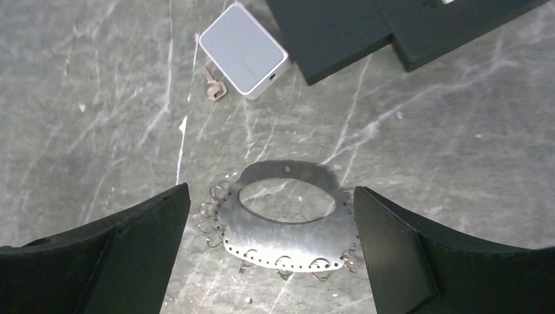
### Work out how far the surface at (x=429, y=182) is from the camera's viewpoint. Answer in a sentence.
Looking through the camera, the surface at (x=429, y=182) is about 11.3 inches away.

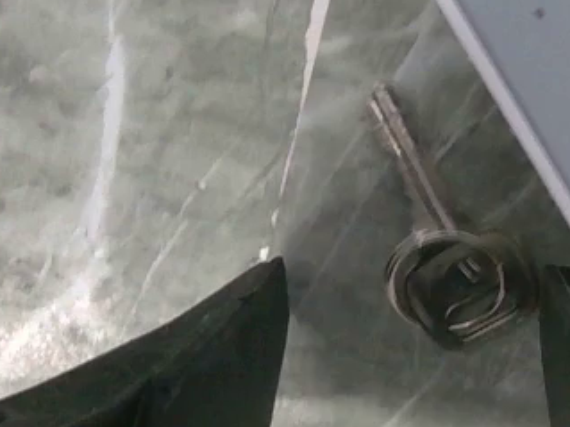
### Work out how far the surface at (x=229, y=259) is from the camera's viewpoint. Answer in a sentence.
Looking through the camera, the surface at (x=229, y=259) is about 6.3 inches away.

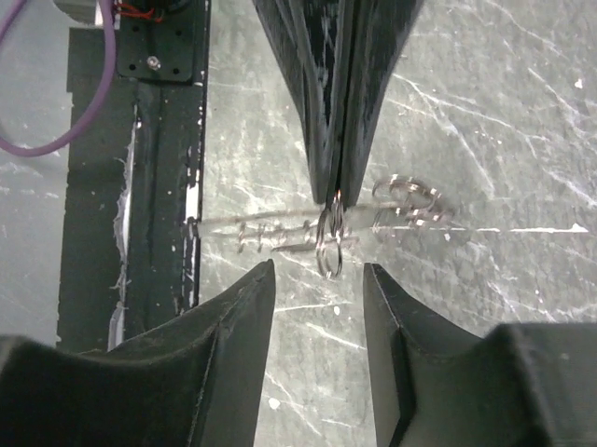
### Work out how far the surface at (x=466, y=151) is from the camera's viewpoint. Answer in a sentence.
Looking through the camera, the surface at (x=466, y=151) is about 17.2 inches away.

